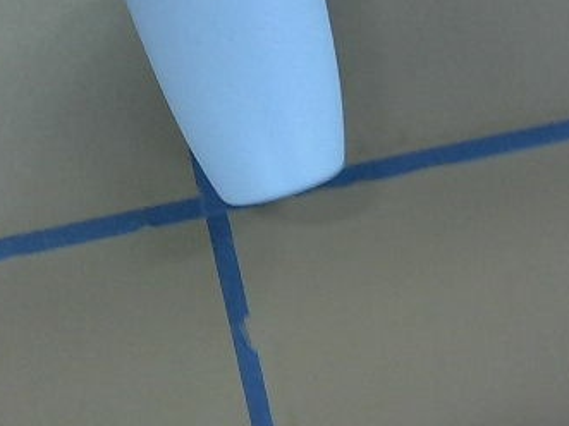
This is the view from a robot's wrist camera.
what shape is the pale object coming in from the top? tapered with rounded corners
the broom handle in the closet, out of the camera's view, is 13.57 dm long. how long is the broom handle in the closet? the broom handle is 13.57 dm long.
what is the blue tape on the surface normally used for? it's normally used for masking or marking off areas.
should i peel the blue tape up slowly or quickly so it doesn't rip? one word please slowly
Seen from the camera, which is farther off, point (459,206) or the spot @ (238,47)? Point (459,206).
